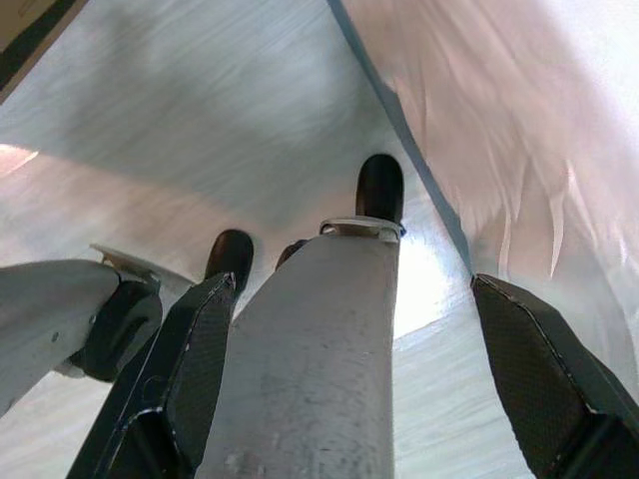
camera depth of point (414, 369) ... 64.9 centimetres
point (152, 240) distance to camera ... 67.4 centimetres
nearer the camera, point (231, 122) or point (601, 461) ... Point (601, 461)
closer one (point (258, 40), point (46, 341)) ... Point (46, 341)
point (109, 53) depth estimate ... 65.1 centimetres
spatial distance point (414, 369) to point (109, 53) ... 70.5 centimetres
